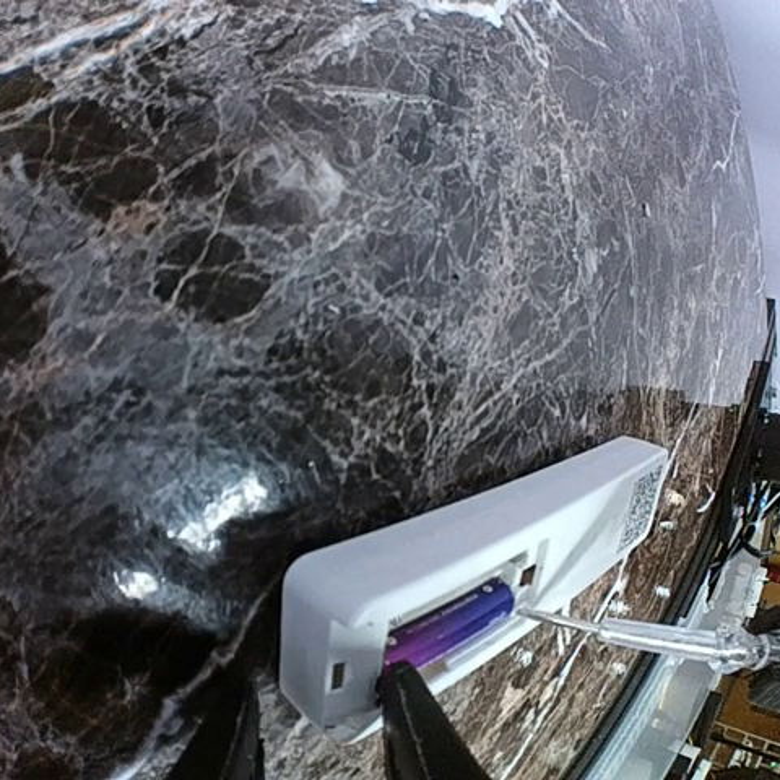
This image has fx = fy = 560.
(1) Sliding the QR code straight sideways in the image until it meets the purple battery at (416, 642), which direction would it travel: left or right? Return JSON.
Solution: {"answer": "left"}
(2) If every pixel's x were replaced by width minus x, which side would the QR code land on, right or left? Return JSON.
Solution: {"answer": "left"}
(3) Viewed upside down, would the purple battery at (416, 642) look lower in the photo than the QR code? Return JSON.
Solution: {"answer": "no"}
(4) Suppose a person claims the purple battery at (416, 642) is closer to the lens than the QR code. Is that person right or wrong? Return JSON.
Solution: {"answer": "right"}
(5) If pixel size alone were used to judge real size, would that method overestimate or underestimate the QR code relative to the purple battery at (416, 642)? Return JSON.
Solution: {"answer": "underestimate"}
